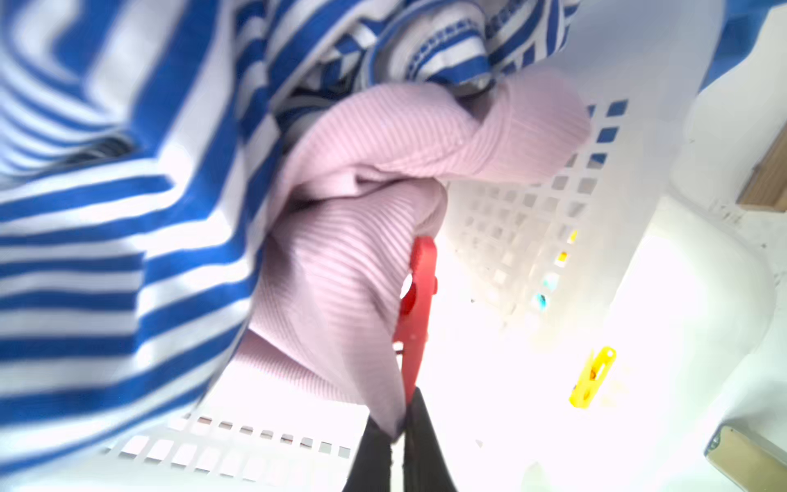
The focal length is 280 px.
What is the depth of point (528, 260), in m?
0.132
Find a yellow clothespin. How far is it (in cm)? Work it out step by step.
Position in the image: (597, 367)
Endpoints: (576, 407), (608, 347)
Span in the image = sqrt((608 - 576)**2 + (407 - 347)**2) = 68 px
Actual span ~ 5.6 cm
Distance from the camera = focal length * actual span / span in the image = 280 * 5.6 / 68 = 23.1 cm
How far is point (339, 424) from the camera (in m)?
0.236
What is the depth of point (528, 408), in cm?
12.3
